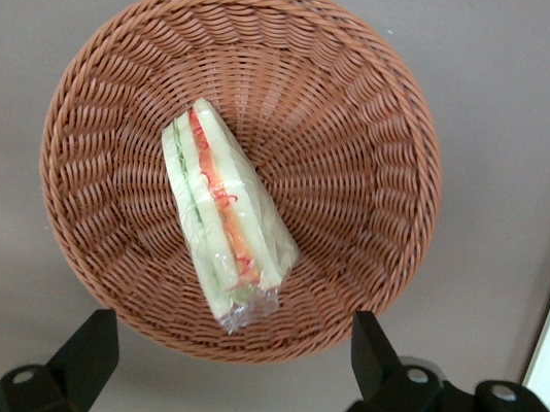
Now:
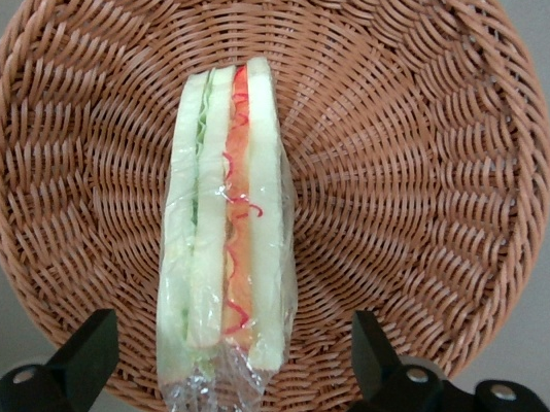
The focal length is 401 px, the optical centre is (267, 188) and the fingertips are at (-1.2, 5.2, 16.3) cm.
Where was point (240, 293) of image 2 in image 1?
[240, 249]
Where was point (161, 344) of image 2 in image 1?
[208, 297]
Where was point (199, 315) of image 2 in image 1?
[220, 271]
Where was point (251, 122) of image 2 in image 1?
[210, 144]
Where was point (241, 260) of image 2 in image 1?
[234, 230]
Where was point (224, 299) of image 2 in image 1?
[234, 258]
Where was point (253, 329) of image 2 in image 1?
[255, 266]
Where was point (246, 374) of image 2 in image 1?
[261, 293]
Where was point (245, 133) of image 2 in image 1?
[208, 153]
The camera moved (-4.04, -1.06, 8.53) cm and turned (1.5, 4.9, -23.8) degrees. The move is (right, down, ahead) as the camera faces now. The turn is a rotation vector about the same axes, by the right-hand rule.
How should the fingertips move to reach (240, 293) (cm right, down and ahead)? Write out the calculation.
In image 1: (240, 249)
Lens distortion: small
Without the rotation = (240, 249) rotated by (-1.5, -4.9, 23.8) degrees = (181, 237)
Disparity in x = 181 - 240 = -59 px
Pixels from centre = 181 - 267 = -86 px
Depth = (focal length * move right - pixels from centre * move ahead) / disparity = (401 * (-4.04) - (-86) * 8.53) / (-59) = (-1620.04 - (-733.58)) / (-59) = -886.46 / (-59) = 15.0 cm
Right of the camera = (x - centre x) * depth / focal length = (240 - 267) * 15.0 / 401 = -1.0 cm
Down from the camera = (y - centre y) * depth / focal length = (293 - 188) * 15.0 / 401 = 3.9 cm
From the fingertips = (right, down, depth) - fingertips = (-1.0, 3.9, 15.0) - (-1.2, 5.2, 16.3) = (0.2, -1.3, -1.3) cm
Is that point where the fingertips would close? maybe
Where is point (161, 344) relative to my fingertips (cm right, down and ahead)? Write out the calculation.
In image 1: (208, 297)
Lens distortion: small
Without the rotation = (208, 297) rotated by (-1.5, -4.9, 23.8) degrees = (130, 269)
Disparity in y = 269 - 344 = -75 px
Pixels from centre = 269 - 188 = 81 px
Depth = (focal length * move down - pixels from centre * move ahead) / disparity = (401 * (-1.06) - 81 * 8.53) / (-75) = (-425.06 - 690.93) / (-75) = -1115.99 / (-75) = 14.9 cm
Right of the camera = (x - centre x) * depth / focal length = (161 - 267) * 14.9 / 401 = -3.9 cm
Down from the camera = (y - centre y) * depth / focal length = (344 - 188) * 14.9 / 401 = 5.8 cm
From the fingertips = (right, down, depth) - fingertips = (-3.9, 5.8, 14.9) - (-1.2, 5.2, 16.3) = (-2.7, 0.6, -1.4) cm
Is that point where the fingertips would close? maybe
